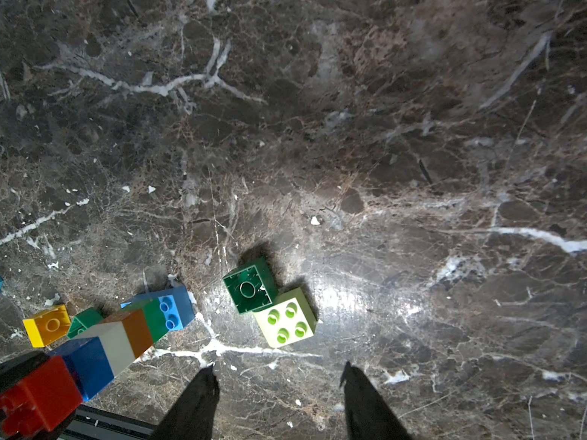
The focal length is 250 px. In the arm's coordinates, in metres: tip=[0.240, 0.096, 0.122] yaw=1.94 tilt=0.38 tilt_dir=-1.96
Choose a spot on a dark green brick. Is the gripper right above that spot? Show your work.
Dark green brick: pixel (249, 284)
Where the gripper would land: (318, 271)
Error right in the picture ≈ -0.053 m
Error up in the picture ≈ -0.012 m
Picture right, in the arm's axes = (cos(yaw), sin(yaw)) = (cos(1.94), sin(1.94)) = (-0.361, 0.933)
Picture up, in the arm's axes = (-sin(yaw), cos(yaw)) = (-0.933, -0.361)
Move = error right × picture right + error up × picture up = -0.053 × (-0.361, 0.933) + (-0.012) × (-0.933, -0.361) = (0.030, -0.045) m
Target = tip + move = (0.240, 0.096) + (0.030, -0.045) = (0.270, 0.051) m
Distance to move = √(0.030² + (-0.045)²) = 0.054 m
Lined up (within 0.02 m)? 0.054 ≥ 0.02, so no
